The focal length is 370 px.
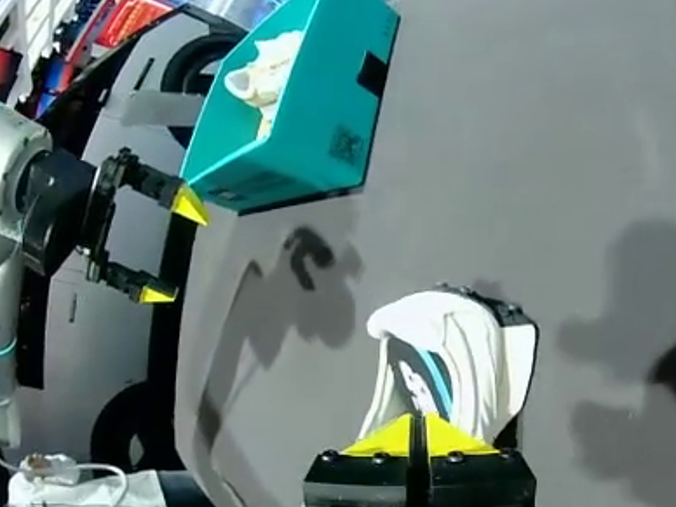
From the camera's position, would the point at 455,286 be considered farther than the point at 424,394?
Yes

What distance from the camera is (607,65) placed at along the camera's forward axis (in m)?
0.239

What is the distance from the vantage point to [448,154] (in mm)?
359

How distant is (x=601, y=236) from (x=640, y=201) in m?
0.043

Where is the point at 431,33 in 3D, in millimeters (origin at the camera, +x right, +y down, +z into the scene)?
(108, -300, 426)

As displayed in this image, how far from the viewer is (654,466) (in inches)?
5.98

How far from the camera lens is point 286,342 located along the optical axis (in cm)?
50.5

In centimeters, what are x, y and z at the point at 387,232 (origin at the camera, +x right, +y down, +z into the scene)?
(5.4, -2.3, 40.0)

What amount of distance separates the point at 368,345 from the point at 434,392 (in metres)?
0.180

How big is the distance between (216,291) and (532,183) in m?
0.629

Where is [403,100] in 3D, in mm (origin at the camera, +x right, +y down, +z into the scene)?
(74, -194, 433)

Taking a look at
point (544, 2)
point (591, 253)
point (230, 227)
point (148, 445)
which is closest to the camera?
point (591, 253)

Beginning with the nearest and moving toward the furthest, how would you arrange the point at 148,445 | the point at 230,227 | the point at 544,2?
the point at 544,2 < the point at 230,227 < the point at 148,445

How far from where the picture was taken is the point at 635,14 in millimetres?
216

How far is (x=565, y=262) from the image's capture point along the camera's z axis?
246 mm

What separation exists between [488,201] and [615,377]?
18.9 cm

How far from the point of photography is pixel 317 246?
493 mm

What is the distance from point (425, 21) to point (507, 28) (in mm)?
147

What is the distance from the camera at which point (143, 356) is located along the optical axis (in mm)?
2278

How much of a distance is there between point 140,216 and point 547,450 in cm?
263.1

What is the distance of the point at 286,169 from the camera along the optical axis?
0.436 m

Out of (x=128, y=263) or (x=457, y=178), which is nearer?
(x=457, y=178)

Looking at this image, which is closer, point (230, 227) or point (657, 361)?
point (657, 361)
